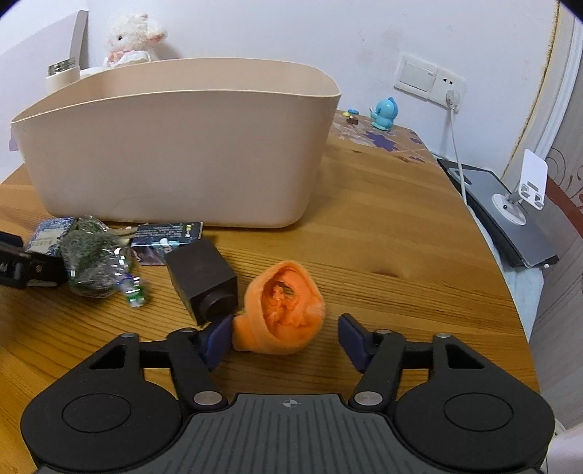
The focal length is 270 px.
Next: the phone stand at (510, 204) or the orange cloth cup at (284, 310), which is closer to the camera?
the orange cloth cup
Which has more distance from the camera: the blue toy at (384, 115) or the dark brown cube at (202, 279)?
the blue toy
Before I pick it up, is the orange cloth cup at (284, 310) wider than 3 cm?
yes
